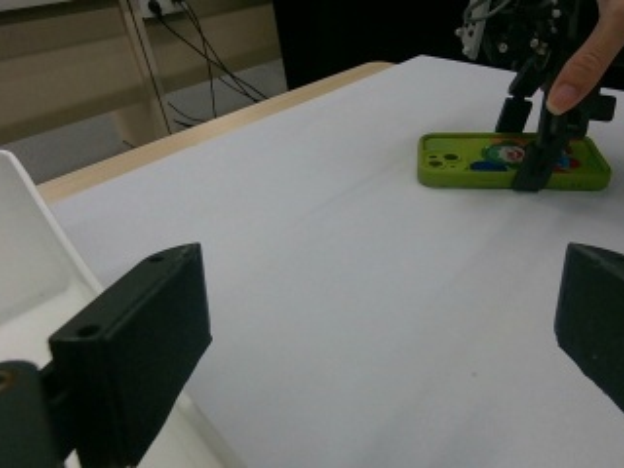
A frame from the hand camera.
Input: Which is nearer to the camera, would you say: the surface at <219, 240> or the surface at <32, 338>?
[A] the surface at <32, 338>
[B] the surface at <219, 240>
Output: [A]
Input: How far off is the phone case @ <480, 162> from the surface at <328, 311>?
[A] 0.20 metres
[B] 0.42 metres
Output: [A]
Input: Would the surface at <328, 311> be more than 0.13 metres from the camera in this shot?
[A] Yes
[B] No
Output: [A]
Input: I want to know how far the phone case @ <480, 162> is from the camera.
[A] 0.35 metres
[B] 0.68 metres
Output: [A]
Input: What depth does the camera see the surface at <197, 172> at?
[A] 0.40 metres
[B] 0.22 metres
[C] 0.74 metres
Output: [A]
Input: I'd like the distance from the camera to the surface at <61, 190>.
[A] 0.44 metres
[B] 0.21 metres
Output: [A]
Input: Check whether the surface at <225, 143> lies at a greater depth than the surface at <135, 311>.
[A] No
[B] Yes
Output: [B]
